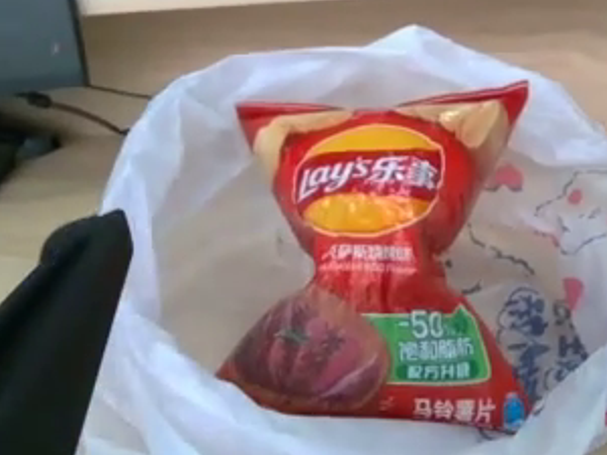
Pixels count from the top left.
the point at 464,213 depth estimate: 34.3 centimetres
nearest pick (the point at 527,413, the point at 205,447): the point at 205,447
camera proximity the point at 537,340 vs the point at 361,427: the point at 361,427
